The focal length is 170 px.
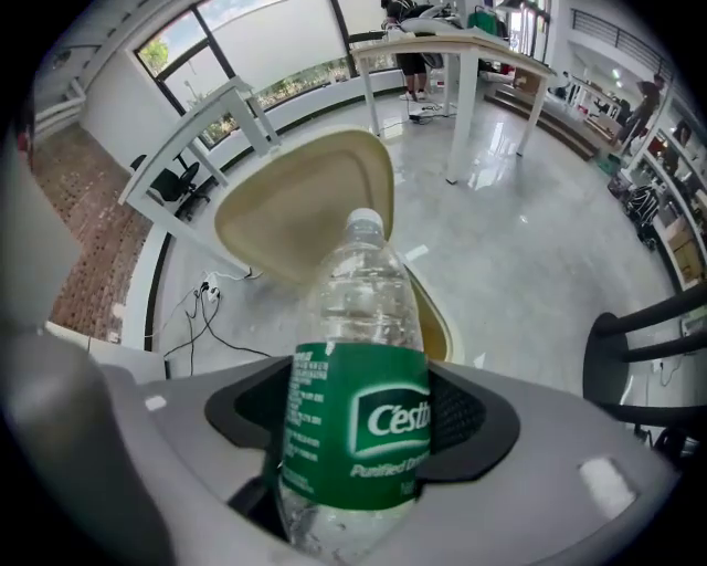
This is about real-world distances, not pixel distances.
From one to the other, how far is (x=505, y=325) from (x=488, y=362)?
167 millimetres

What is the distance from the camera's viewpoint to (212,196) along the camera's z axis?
1656 mm

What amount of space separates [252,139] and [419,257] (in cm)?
78.4

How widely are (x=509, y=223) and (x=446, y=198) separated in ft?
1.198

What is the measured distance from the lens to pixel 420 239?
758 mm

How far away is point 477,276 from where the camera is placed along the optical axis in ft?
2.103

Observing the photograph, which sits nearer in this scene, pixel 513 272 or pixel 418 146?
pixel 513 272

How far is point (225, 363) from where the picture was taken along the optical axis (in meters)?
0.766

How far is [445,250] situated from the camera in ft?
2.341

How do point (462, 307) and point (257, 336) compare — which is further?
point (257, 336)

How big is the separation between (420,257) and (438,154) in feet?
2.854

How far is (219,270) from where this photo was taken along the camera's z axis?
3.293ft

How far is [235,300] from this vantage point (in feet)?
2.962

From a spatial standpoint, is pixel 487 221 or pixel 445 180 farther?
pixel 445 180

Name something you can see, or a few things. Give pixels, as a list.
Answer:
- clear water bottle (356, 332)

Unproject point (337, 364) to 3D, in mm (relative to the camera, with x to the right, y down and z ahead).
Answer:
(-8, 33, 61)

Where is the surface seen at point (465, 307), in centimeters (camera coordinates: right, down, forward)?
(44.1, 11.5, 61.7)

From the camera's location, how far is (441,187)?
0.832 metres
